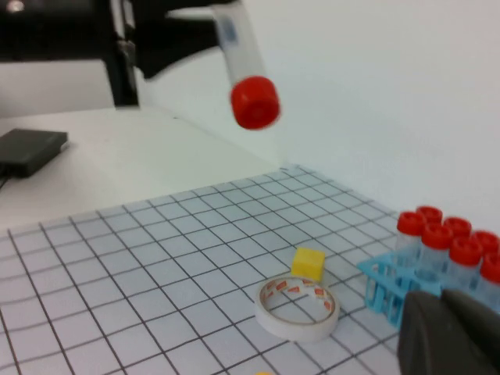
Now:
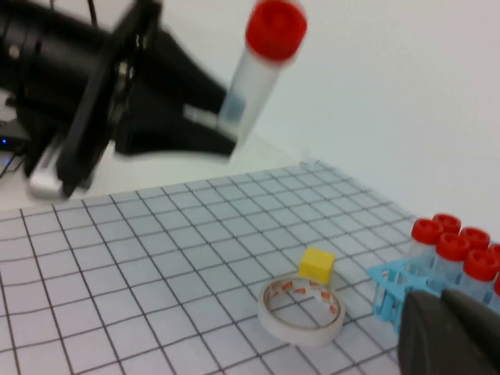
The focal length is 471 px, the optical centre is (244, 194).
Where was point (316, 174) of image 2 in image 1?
[297, 178]
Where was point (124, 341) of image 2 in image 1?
[126, 348]
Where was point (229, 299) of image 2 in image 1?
[226, 302]
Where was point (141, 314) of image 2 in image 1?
[140, 322]
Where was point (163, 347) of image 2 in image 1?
[165, 352]
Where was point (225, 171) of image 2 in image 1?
[209, 181]
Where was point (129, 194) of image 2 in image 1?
[115, 209]
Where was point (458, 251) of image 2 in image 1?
[443, 239]
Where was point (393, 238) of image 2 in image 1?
[377, 234]
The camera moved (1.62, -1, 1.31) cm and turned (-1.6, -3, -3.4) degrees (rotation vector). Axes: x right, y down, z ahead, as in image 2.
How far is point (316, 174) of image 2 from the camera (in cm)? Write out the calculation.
Match in image 1: (297, 178)
Lens distortion: small
Without the rotation = (297, 178) rotated by (1.6, 3, 3.4) degrees = (323, 169)
Shift in x = 323 - 316 = 7 px, too small to triangulate
Depth: about 82.1 cm
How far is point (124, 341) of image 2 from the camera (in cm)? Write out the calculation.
Match in image 1: (126, 348)
Lens distortion: small
Without the rotation = (126, 348) rotated by (1.6, 3, 3.4) degrees = (144, 325)
Shift in x = 144 - 124 = 20 px
Pixels from centre = 144 - 244 = -100 px
Depth = (focal length * move right - pixels from centre * move ahead) / shift = (471 * 1.62 - (-100) * 1.31) / 20 = (763.02 - (-131)) / 20 = 894.02 / 20 = 44.7 cm
